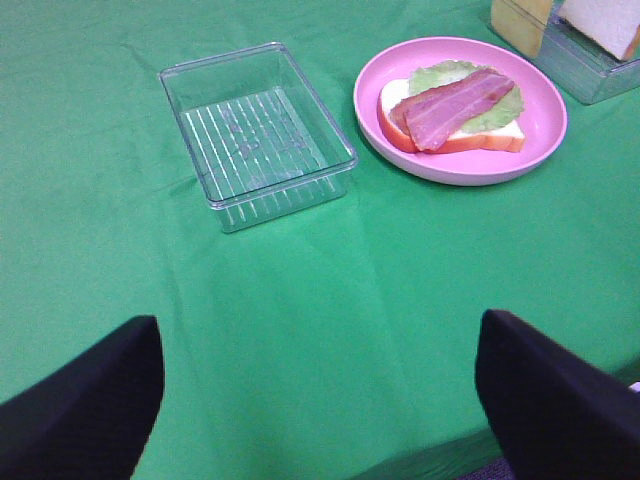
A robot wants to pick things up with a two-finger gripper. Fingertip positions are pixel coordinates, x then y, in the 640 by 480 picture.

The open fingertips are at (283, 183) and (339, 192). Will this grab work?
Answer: No

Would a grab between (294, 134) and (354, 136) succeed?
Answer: Yes

